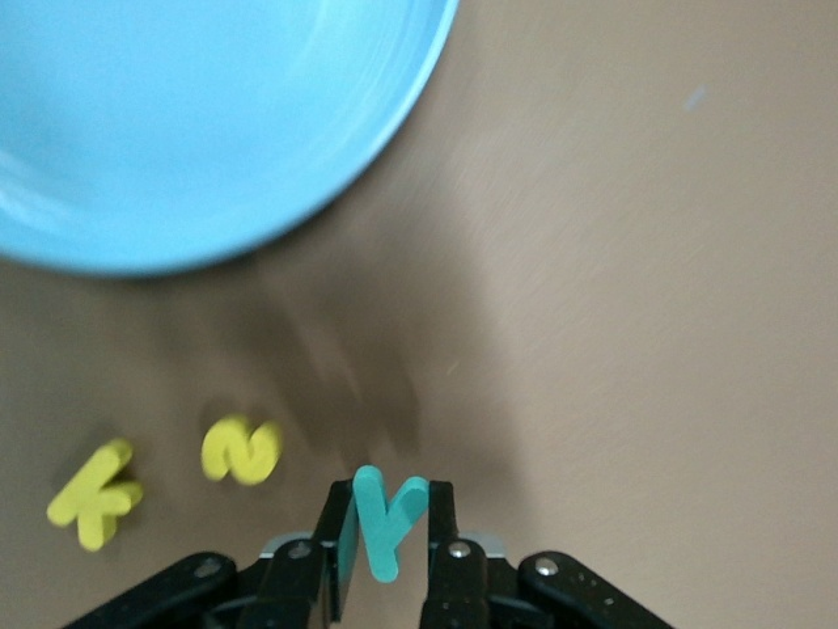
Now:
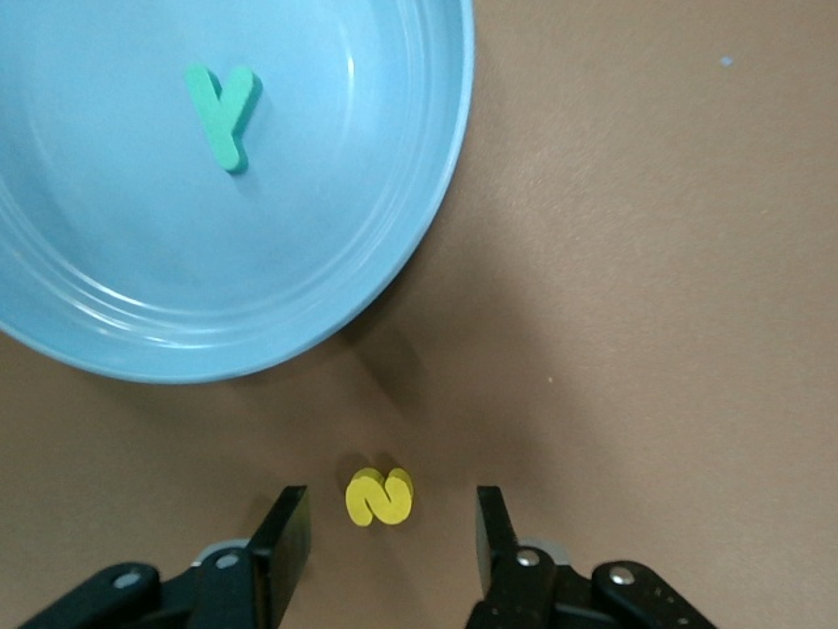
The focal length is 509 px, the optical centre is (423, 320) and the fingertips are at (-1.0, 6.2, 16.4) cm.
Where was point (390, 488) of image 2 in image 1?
[255, 445]
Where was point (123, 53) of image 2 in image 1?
out of view
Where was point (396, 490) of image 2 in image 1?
[260, 448]
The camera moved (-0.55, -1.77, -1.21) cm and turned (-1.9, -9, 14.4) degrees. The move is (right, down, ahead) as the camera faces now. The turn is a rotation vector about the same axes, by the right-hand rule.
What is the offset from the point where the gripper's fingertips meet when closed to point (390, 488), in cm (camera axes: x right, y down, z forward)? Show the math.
In image 1: (255, 445)
Lens distortion: small
With the camera's turn undone = (255, 445) rotated by (1.9, 9, -14.4) degrees = (372, 450)
Disparity in y = 450 − 488 = -38 px
Pixels from centre = 450 − 320 = 130 px
Depth = (focal length × move down − pixels from centre × move ahead) ÷ disparity = (509 × (-1.77) − 130 × (-1.21)) ÷ (-38) = (-900.93 − (-157.3)) ÷ (-38) = -743.63 ÷ (-38) = 19.6 cm
Right of the camera = (x − centre x) × depth ÷ focal length = (390 − 423) × 19.6 ÷ 509 = -1.3 cm
Down from the camera = (y − centre y) × depth ÷ focal length = (488 − 320) × 19.6 ÷ 509 = 6.5 cm
From the fingertips = (right, down, depth) − fingertips = (-1.3, 6.5, 19.6) − (-1.0, 6.2, 16.4) = (-0.3, 0.3, 3.2) cm
Between the fingers? no
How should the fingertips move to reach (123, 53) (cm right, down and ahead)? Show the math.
In image 1: out of view, so can't triangulate
Depth by eye ≈ 16.8 cm
Right of the camera = (x − centre x) × depth ÷ focal length = (123 − 423) × 16.8 ÷ 509 = -9.9 cm
Down from the camera = (y − centre y) × depth ÷ focal length = (53 − 320) × 16.8 ÷ 509 = -8.8 cm
From the fingertips = (right, down, depth) − fingertips = (-9.9, -8.8, 16.8) − (-1.0, 6.2, 16.4) = (-8.9, -15.0, 0.4) cm
Between the fingers? no
